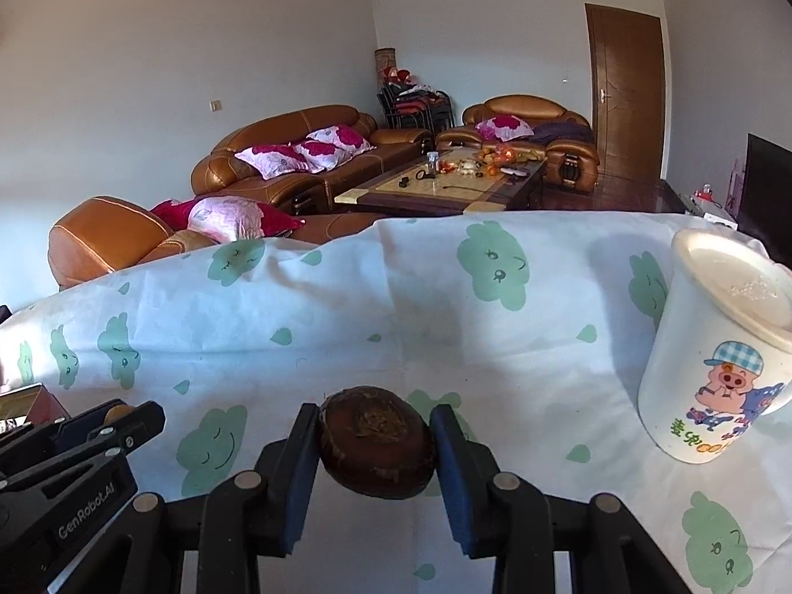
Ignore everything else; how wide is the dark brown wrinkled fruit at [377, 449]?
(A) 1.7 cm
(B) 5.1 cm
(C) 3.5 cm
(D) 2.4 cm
(C) 3.5 cm
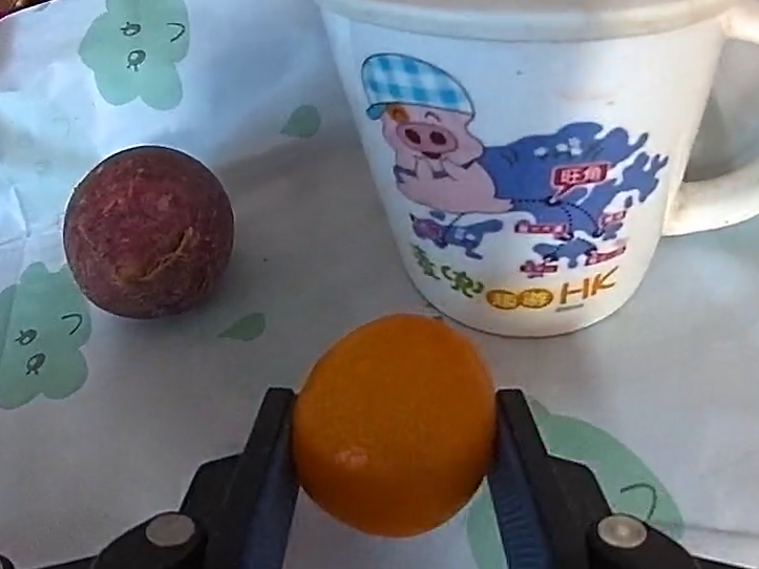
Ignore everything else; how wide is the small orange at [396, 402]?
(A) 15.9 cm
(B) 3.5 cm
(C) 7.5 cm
(B) 3.5 cm
